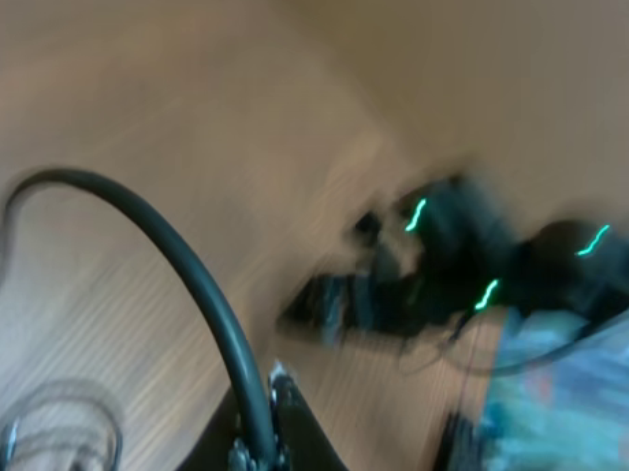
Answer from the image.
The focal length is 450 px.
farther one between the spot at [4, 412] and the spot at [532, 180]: the spot at [532, 180]
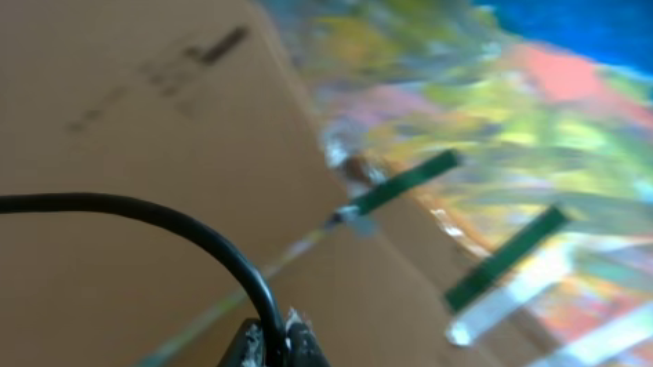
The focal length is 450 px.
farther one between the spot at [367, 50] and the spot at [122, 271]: the spot at [367, 50]
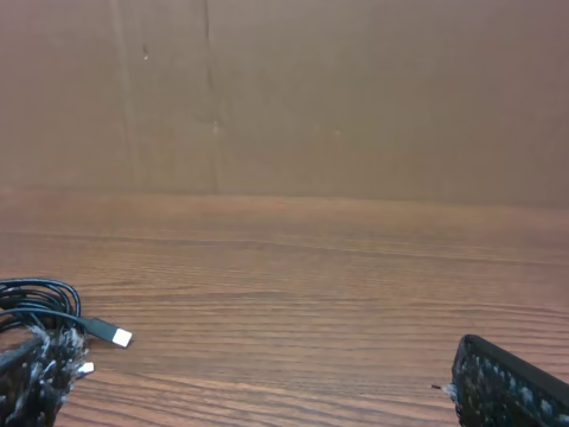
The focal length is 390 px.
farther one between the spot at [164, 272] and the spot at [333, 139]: the spot at [333, 139]
